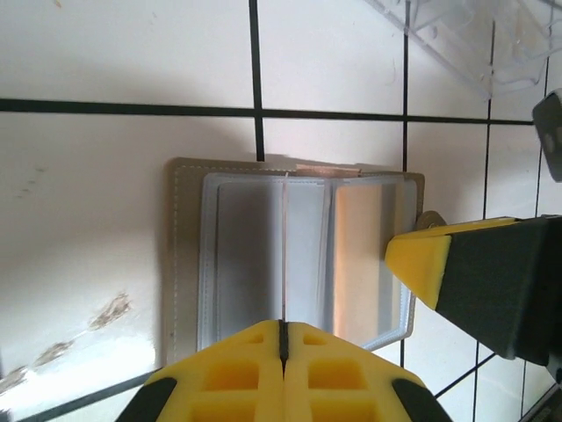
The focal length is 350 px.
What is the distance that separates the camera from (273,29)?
147 mm

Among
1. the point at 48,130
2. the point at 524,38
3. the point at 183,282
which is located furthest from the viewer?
the point at 524,38

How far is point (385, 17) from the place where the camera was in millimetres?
184

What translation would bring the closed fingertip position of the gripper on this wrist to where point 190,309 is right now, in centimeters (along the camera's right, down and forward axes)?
(-3.6, 0.4, 4.3)

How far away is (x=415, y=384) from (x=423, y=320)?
0.194 m

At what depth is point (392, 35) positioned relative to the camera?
188 mm

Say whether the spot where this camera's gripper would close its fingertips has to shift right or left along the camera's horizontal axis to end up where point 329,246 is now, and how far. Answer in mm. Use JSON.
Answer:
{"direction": "right", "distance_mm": 23}

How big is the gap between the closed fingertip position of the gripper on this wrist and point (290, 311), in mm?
66

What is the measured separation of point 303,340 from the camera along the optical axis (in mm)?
79

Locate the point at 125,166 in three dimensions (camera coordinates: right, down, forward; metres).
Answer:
(-0.054, -0.016, 0.120)

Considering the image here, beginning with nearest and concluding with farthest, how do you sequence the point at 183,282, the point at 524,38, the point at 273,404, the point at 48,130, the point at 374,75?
the point at 273,404 → the point at 48,130 → the point at 183,282 → the point at 374,75 → the point at 524,38

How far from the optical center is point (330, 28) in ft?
0.537

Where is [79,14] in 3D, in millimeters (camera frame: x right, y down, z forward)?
(-63, -62, 108)

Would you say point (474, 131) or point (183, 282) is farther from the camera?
point (474, 131)

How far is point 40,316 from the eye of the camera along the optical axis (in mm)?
111

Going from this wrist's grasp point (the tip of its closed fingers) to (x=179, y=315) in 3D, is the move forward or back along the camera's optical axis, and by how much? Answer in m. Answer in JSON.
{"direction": "forward", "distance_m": 0.043}

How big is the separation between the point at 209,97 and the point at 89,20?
0.147ft

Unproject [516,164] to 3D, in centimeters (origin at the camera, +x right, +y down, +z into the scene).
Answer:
(20.0, -4.1, 29.0)

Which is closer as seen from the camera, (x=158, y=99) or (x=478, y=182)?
(x=158, y=99)

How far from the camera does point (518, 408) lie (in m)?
0.350

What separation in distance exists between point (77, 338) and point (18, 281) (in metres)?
0.027

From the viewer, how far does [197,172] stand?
13.5 centimetres

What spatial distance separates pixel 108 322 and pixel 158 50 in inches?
3.86

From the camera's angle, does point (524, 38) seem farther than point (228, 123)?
Yes

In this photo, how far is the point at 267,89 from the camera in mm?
149

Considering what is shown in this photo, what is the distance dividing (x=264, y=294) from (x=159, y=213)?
2.24 inches
